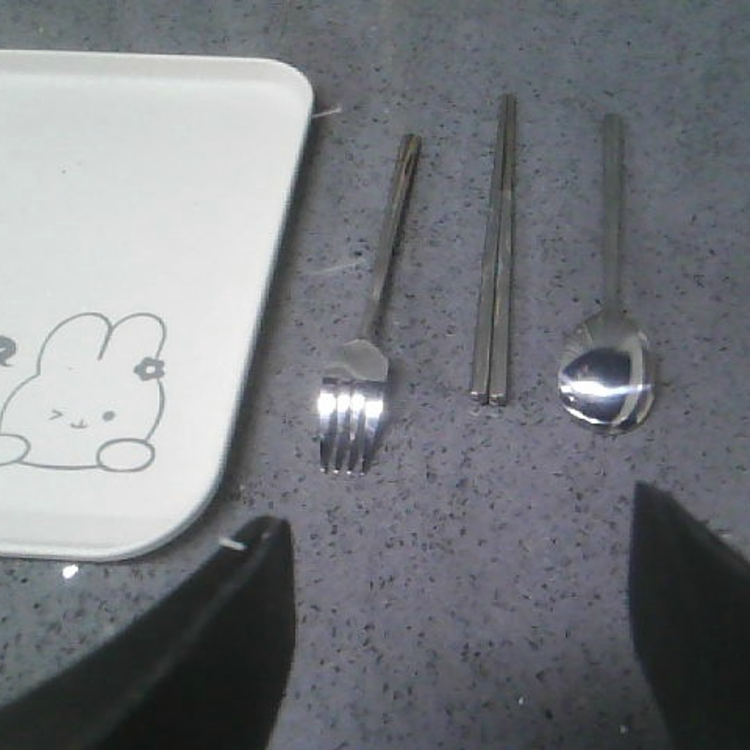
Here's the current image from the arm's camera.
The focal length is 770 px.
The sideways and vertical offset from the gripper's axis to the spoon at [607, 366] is 0.056 m right and 0.037 m down.
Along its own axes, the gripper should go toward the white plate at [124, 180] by 0.158 m left and 0.021 m up.
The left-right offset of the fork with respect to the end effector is 0.041 m left.
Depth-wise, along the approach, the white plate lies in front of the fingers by 0.268 m.
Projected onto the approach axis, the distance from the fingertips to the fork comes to 0.171 m.
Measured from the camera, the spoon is 0.297 m away.
